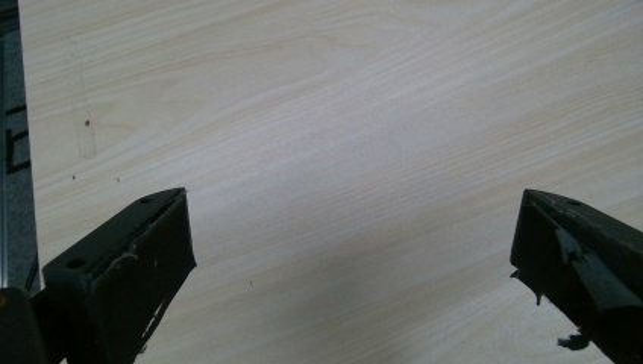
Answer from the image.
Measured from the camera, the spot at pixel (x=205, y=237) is 16.4 cm away.
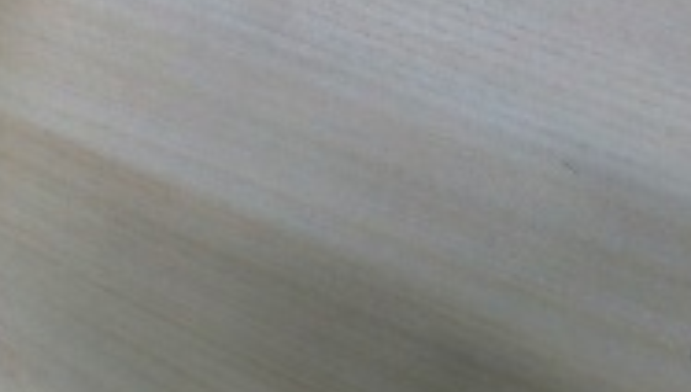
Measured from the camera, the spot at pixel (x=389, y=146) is 14.9 cm away.
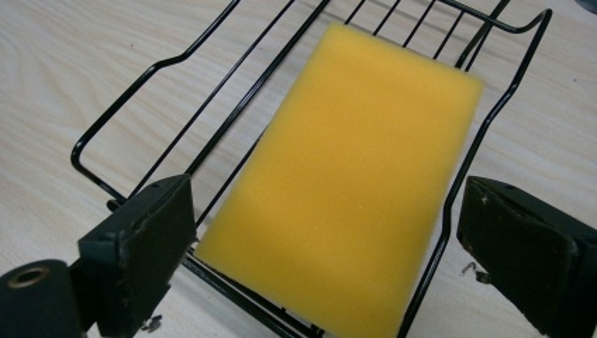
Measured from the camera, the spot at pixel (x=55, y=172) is 18.7 cm away.
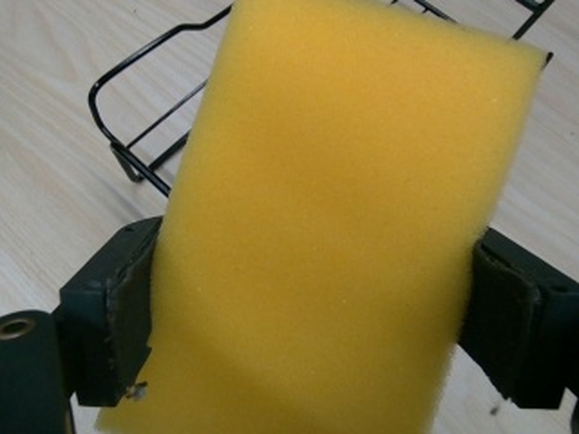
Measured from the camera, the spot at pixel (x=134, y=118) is 23.2 cm away.
